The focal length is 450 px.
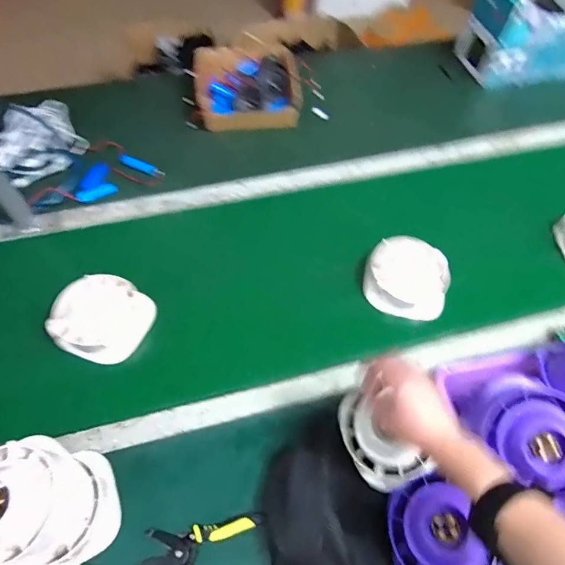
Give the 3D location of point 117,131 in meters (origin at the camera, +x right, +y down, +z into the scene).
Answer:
(-0.376, -0.345, 1.047)

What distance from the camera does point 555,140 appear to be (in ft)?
3.25

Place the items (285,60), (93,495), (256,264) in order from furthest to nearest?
(285,60) > (256,264) > (93,495)

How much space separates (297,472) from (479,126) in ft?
3.14

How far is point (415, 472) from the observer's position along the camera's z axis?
0.55 m

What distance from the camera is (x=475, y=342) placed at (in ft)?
2.37

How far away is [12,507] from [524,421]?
23.11 inches

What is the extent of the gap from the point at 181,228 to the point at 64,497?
49.0cm

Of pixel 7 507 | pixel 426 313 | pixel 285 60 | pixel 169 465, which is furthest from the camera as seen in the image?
pixel 285 60

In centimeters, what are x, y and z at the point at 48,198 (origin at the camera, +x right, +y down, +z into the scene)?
(-45.0, -16.3, 89.0)

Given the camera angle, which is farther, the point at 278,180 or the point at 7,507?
the point at 278,180

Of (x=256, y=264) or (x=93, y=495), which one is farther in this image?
(x=256, y=264)

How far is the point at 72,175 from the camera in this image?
2.996ft

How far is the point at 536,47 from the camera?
1006 millimetres

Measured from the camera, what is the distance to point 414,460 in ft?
1.80

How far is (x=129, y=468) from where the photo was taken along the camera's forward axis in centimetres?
64.4

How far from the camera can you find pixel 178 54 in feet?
5.28

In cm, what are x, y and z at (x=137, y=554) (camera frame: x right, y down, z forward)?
(-18.5, 34.9, 58.5)

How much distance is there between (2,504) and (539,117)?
127.2 cm

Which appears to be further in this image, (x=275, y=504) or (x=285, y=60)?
(x=285, y=60)

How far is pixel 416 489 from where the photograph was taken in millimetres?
536

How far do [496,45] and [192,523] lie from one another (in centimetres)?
112.5

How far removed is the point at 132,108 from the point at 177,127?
0.348 feet
